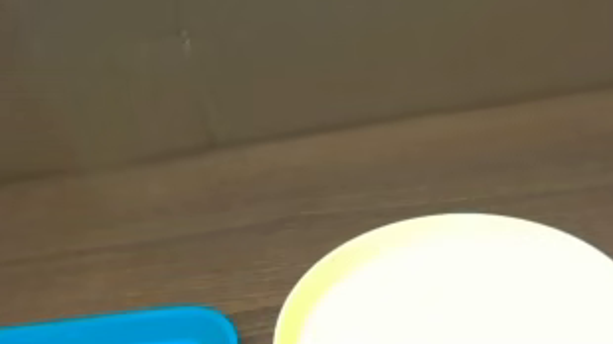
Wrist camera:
Q: how far is it the spot at [606, 212] to the spot at [515, 295]
(Unit: inches) A rough figure will do.
A: 4
Q: Give me the depth of the spot at [590, 135]. (Unit: inches) A rough figure will do.
A: 20
Q: Range to the spot at [242, 2] (inches)? A rough figure will do.
A: 23
